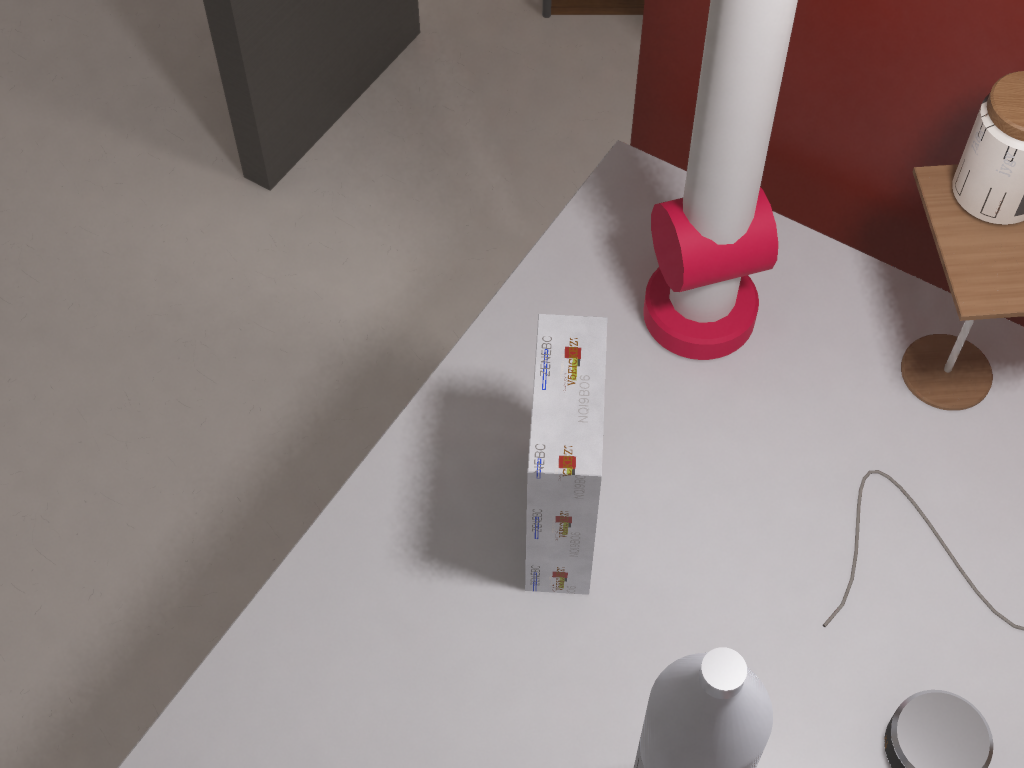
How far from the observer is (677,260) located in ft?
4.443

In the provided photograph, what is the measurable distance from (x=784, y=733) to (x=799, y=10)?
0.691 meters

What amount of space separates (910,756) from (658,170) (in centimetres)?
69.7

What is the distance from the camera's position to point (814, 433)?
1.416m

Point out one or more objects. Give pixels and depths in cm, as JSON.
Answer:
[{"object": "bottle", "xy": [706, 714], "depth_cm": 97.2}]

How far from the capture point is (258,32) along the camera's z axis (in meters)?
2.181

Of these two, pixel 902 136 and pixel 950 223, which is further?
pixel 902 136

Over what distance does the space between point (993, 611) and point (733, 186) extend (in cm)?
45.1

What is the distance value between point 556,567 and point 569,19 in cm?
161.4

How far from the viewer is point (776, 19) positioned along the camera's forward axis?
44.19 inches

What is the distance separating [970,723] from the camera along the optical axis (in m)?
1.219

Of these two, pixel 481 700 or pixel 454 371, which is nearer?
pixel 481 700

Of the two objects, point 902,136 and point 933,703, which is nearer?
point 933,703

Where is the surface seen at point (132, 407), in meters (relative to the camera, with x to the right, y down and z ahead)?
(-0.576, 0.036, 2.198)

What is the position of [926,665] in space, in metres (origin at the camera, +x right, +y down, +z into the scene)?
(0.368, 0.250, 1.284)

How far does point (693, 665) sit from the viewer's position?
99.7 cm

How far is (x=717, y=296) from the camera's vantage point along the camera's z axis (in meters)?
1.410

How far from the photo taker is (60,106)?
2539mm
